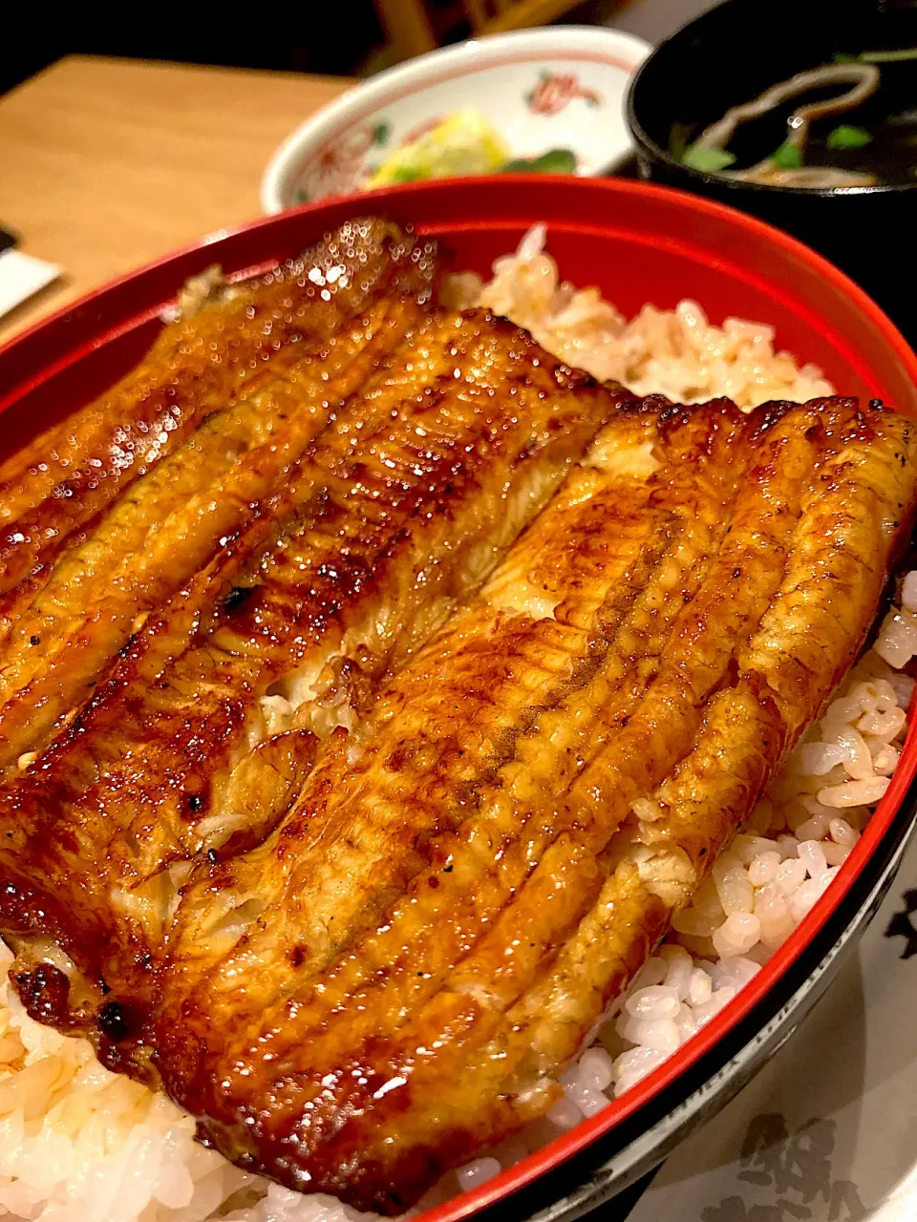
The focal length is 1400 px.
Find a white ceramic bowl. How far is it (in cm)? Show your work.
Location: (479, 77)
Edges: (273, 158), (643, 59)
Size in pixels = √((643 - 273)² + (158 - 59)²) = 383 px
Real size ≈ 11.5 cm
Depth = focal length × real size / size in pixels = 1400 × 11.5 / 383 = 42.0 cm
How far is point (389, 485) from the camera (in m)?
0.269
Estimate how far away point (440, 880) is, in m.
0.228
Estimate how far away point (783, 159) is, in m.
0.342
